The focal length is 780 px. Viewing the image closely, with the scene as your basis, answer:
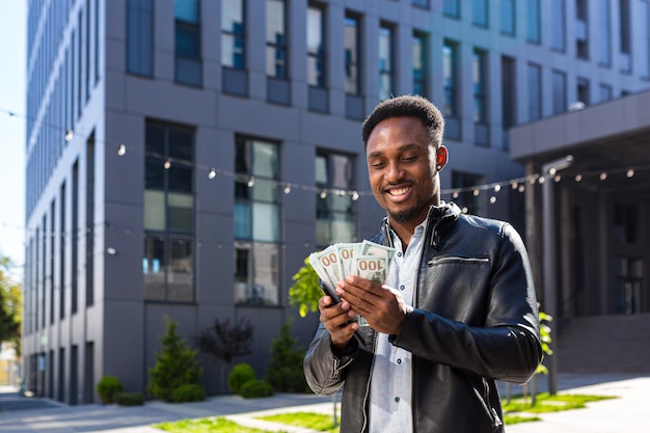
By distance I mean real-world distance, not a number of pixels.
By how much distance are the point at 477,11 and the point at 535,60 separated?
367 cm

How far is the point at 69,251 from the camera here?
104 ft

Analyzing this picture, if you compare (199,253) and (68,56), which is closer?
(199,253)

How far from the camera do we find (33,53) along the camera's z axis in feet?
158

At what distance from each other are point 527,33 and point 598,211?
353 inches

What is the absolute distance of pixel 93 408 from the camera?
2200 cm

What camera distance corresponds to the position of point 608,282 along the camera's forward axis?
36469 mm

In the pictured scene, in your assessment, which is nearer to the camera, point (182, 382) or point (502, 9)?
point (182, 382)

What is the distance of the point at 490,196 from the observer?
31.9 m

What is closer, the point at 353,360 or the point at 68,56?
the point at 353,360

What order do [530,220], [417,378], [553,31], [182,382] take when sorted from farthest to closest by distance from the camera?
1. [553,31]
2. [530,220]
3. [182,382]
4. [417,378]

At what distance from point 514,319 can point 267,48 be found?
25952mm

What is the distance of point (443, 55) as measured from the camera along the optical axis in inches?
1250

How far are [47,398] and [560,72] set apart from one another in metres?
28.8

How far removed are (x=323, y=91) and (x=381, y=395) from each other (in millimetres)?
26534

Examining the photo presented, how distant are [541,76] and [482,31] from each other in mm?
3821

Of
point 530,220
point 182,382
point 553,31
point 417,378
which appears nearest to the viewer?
point 417,378

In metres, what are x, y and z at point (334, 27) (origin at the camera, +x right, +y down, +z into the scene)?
(0.36, -6.92, 28.62)

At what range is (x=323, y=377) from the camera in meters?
2.38

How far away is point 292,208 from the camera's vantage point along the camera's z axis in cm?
2698

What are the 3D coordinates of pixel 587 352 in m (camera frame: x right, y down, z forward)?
(9.48, 4.92, 28.28)

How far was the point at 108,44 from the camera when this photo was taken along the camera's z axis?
23906mm

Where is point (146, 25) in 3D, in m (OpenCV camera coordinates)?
(-5.65, -6.06, 24.81)
